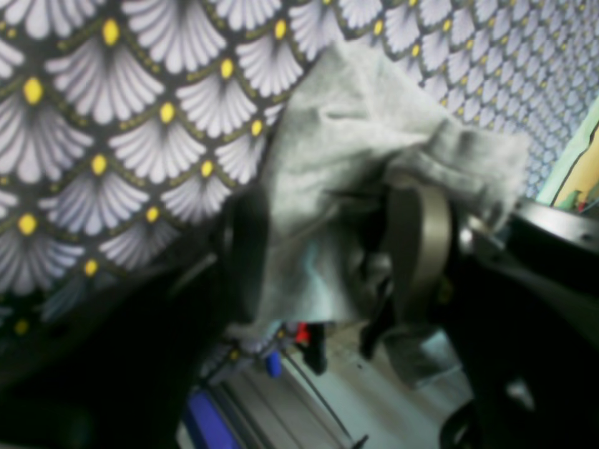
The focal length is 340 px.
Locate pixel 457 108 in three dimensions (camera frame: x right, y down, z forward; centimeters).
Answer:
(12.6, -9.2, 25.8)

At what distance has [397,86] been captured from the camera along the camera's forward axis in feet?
0.612

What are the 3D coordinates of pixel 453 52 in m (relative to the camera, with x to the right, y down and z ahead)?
(0.103, -0.115, 0.217)

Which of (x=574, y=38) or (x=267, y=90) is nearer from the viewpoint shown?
(x=267, y=90)

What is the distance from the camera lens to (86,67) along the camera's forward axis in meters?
0.104

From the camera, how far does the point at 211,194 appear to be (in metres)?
0.152

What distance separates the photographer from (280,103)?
15.0cm

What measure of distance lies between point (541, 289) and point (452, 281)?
0.077 ft

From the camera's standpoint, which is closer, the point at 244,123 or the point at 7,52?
the point at 7,52

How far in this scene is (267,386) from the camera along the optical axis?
33.0cm

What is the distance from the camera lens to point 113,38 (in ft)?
0.343

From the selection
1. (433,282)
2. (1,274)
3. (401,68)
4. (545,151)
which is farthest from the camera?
(545,151)

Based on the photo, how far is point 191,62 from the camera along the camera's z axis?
12.2 centimetres

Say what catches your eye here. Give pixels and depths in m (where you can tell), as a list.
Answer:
- patterned cloth (51, 125): 0.104 m
- T-shirt (350, 137)

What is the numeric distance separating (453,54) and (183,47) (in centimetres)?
18.3

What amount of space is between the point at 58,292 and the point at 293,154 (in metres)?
0.098

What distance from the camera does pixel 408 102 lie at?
19.4 centimetres

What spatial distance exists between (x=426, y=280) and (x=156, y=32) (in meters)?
0.111
